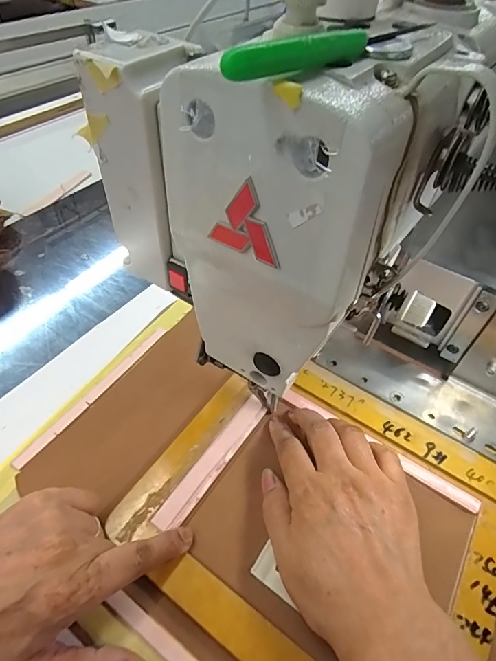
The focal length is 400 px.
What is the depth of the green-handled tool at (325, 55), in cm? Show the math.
Edges: (221, 58), (428, 27)
Real span across the view ≈ 7.3 cm
Span in pixels = √((428 - 221)² + (58 - 27)²) = 209 px
Depth = focal length · real span / span in pixels = 400 · 7.3 / 209 = 14.0 cm
